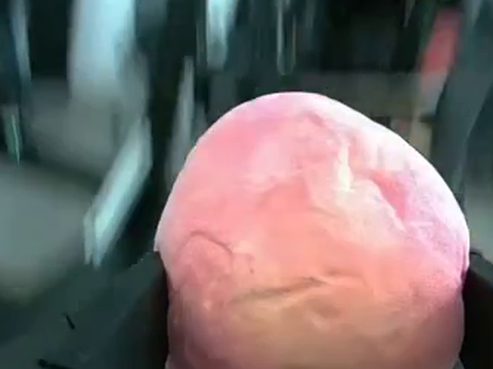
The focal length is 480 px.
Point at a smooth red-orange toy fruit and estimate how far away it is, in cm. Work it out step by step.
Location: (313, 233)
Edge pixels: (168, 277), (468, 248)
Span in the image = sqrt((468 - 168)^2 + (277 - 248)^2) = 301 px
Actual span ≈ 6.2 cm
Depth = focal length * actual span / span in the image = 480 * 6.2 / 301 = 9.9 cm
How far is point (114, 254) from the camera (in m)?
0.555
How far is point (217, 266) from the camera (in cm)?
9.0
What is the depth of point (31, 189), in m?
0.669
